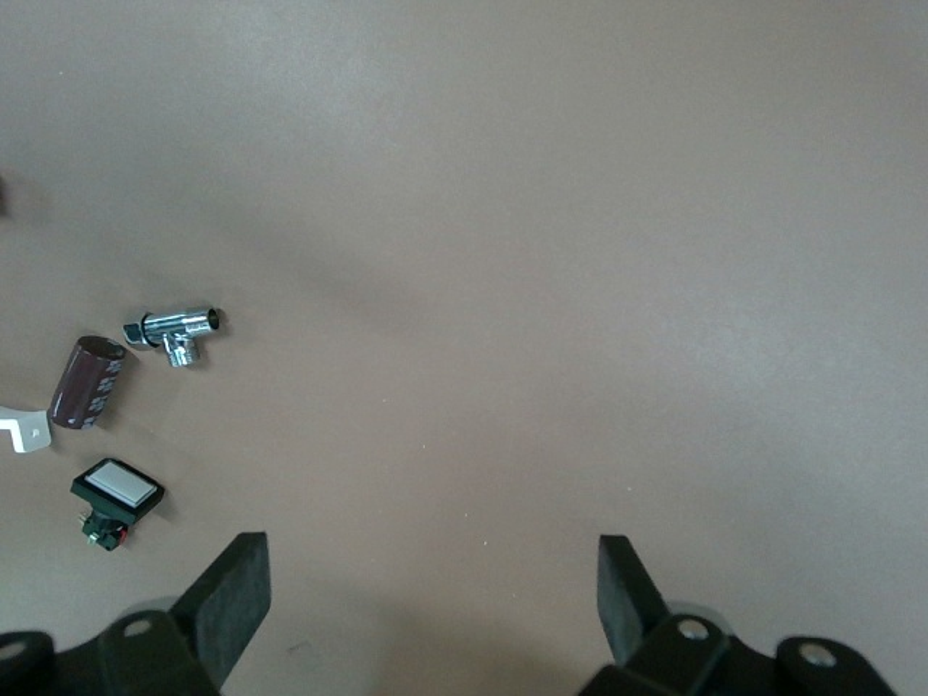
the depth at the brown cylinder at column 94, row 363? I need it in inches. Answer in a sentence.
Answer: The estimated depth of the brown cylinder at column 94, row 363 from the camera is 15 in.
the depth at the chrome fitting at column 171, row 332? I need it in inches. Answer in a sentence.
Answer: The estimated depth of the chrome fitting at column 171, row 332 from the camera is 15 in.
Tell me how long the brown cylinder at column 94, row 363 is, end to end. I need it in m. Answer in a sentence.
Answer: The true length of the brown cylinder at column 94, row 363, not its pixel size, is 0.07 m.
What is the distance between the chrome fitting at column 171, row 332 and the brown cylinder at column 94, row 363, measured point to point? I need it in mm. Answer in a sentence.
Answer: The straight-line distance between the chrome fitting at column 171, row 332 and the brown cylinder at column 94, row 363 is 57 mm.
